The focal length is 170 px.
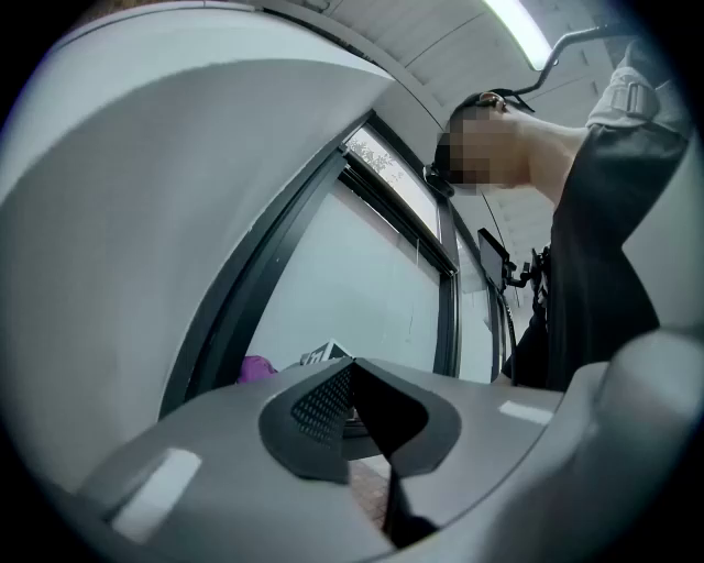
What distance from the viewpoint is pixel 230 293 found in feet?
0.831

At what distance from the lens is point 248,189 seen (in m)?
0.241

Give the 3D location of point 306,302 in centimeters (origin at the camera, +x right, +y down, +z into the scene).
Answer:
(-11.9, 5.6, 41.2)

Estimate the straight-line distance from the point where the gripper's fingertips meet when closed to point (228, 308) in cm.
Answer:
27.0

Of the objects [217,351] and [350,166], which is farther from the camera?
[350,166]

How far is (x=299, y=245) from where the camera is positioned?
430 millimetres

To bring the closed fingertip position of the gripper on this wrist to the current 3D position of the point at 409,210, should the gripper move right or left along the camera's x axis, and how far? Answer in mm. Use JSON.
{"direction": "right", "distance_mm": 227}

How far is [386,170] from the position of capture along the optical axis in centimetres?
94.4

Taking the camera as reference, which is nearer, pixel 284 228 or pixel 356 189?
pixel 284 228

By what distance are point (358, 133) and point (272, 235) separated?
1.026 m

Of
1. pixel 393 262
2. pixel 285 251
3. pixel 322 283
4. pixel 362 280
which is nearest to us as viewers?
pixel 285 251

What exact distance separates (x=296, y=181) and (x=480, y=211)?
173.5 centimetres

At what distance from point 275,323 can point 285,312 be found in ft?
0.114

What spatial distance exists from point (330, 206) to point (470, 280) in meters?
1.636

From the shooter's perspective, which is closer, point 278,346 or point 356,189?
point 278,346

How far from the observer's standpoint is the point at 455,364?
2.288 ft

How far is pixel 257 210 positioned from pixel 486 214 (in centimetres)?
189.9

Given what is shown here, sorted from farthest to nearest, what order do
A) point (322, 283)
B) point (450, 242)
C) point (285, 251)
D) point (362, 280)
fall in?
point (450, 242) → point (362, 280) → point (322, 283) → point (285, 251)

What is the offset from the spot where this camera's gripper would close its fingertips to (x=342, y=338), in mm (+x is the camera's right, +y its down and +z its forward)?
(-38, 110, 347)

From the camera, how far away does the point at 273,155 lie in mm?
263

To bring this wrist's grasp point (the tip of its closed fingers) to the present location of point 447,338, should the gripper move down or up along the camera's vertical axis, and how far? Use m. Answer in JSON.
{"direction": "down", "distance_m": 0.244}

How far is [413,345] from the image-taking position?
2.160ft

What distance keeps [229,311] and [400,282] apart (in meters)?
0.606

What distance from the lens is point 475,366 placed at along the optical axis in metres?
1.159

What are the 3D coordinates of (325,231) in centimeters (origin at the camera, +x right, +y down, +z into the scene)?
(-8.6, -15.2, 49.2)

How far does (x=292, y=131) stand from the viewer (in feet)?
0.911

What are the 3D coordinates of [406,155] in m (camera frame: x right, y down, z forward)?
(0.423, -0.999, 1.102)
